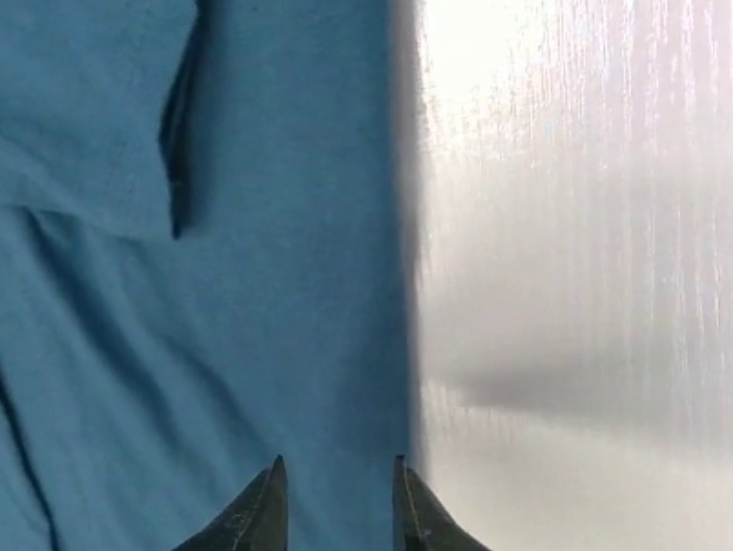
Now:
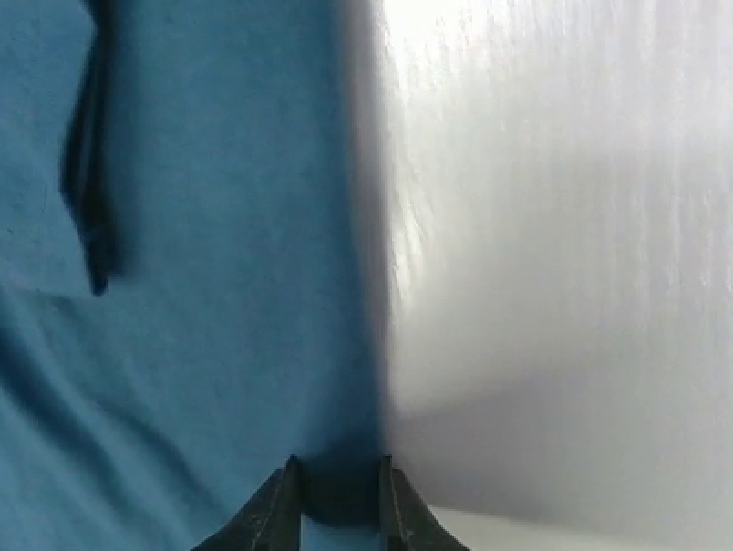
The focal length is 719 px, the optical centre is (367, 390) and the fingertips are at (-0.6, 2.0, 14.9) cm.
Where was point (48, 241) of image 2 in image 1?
[139, 191]
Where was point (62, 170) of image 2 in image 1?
[161, 124]
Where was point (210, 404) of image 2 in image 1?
[260, 342]
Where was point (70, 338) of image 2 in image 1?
[143, 280]
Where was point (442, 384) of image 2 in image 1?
[464, 364]
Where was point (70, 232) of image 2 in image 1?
[159, 181]
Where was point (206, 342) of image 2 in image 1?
[261, 284]
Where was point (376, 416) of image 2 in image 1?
[406, 382]
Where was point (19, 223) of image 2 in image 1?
[115, 175]
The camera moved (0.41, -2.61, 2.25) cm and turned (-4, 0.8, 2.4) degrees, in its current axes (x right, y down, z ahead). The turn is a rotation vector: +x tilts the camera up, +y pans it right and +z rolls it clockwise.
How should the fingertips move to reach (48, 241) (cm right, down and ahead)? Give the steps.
Match in image 1: (139, 191)
Lens distortion: small
With the camera's turn undone = (139, 191) rotated by (4, -0.8, -2.4) degrees = (113, 145)
Disparity in y = 145 − 241 = -96 px
Pixels from centre = 145 − 390 = -245 px
Depth = (focal length × move down − pixels from centre × move ahead) / disparity = (719 × (-2.61) − (-245) × 2.25) / (-96) = (-1876.59 − (-551.25)) / (-96) = -1325.34 / (-96) = 13.8 cm
Right of the camera = (x − centre x) × depth / focal length = (48 − 367) × 13.8 / 719 = -6.1 cm
Down from the camera = (y − centre y) × depth / focal length = (241 − 390) × 13.8 / 719 = -2.9 cm
From the fingertips = (right, down, depth) − fingertips = (-6.1, -2.9, 13.8) − (-0.6, 2.0, 14.9) = (-5.5, -4.9, -1.1) cm
If I closed now, would that point be between the fingertips? no
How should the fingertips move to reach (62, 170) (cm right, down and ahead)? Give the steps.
Match in image 1: (161, 124)
Lens distortion: small
With the camera's turn undone = (161, 124) rotated by (4, -0.8, -2.4) degrees = (132, 74)
Disparity in y = 74 − 170 = -96 px
Pixels from centre = 74 − 390 = -316 px
Depth = (focal length × move down − pixels from centre × move ahead) / disparity = (719 × (-2.61) − (-316) × 2.25) / (-96) = (-1876.59 − (-711)) / (-96) = -1165.59 / (-96) = 12.1 cm
Right of the camera = (x − centre x) × depth / focal length = (62 − 367) × 12.1 / 719 = -5.1 cm
Down from the camera = (y − centre y) × depth / focal length = (170 − 390) × 12.1 / 719 = -3.7 cm
From the fingertips = (right, down, depth) − fingertips = (-5.1, -3.7, 12.1) − (-0.6, 2.0, 14.9) = (-4.5, -5.7, -2.8) cm
If I closed now, would that point be between the fingertips? no
